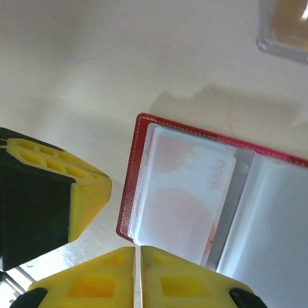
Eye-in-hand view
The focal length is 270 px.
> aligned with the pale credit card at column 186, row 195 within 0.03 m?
No.
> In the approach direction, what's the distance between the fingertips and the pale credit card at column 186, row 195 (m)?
0.081 m.
